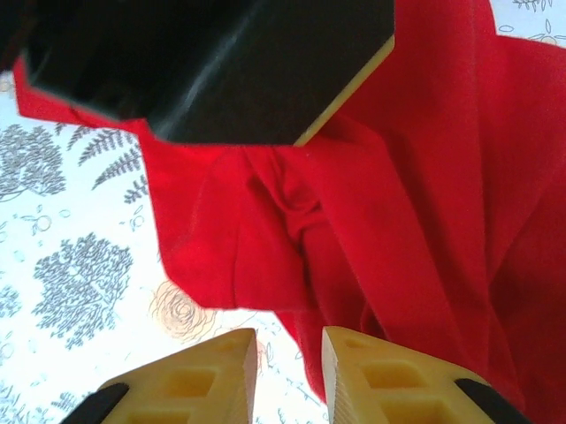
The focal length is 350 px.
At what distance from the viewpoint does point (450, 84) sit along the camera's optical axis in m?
0.136

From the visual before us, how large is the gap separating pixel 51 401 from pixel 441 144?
23.0 cm

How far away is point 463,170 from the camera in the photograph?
0.129 m

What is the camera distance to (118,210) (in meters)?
0.199

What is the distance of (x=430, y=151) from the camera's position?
0.434 ft

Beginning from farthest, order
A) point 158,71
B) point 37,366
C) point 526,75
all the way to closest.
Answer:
point 37,366, point 526,75, point 158,71

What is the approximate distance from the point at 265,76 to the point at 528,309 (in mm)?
155

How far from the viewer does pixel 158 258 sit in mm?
193

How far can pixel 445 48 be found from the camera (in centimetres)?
13.9

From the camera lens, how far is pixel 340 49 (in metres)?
0.071

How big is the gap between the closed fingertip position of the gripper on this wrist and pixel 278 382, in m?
0.101

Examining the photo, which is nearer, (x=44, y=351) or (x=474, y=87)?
(x=474, y=87)

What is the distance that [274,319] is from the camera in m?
0.185

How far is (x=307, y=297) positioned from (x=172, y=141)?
0.095m

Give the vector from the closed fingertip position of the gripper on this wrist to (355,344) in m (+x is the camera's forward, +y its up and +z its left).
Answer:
(-0.013, 0.005, -0.015)

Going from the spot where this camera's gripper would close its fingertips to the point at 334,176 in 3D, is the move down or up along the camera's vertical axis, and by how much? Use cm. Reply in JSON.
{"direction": "up", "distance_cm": 4.7}

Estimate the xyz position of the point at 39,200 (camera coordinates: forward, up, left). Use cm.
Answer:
(20.3, 0.6, 14.6)

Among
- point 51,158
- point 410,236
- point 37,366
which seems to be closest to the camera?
point 410,236

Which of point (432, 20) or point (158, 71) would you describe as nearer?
point (158, 71)

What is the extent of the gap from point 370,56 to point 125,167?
17.1 centimetres

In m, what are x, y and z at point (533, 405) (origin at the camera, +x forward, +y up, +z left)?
(0.150, -0.085, -0.109)

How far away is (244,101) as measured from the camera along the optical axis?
0.068 m

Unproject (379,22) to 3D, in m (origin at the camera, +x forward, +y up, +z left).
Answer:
(0.071, 0.039, -0.019)

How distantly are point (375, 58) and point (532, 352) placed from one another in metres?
0.151

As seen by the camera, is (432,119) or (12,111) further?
(12,111)

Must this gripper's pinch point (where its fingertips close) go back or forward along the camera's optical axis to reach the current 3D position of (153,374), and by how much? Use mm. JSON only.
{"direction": "back", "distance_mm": 26}

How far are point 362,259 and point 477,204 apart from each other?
5.2 cm
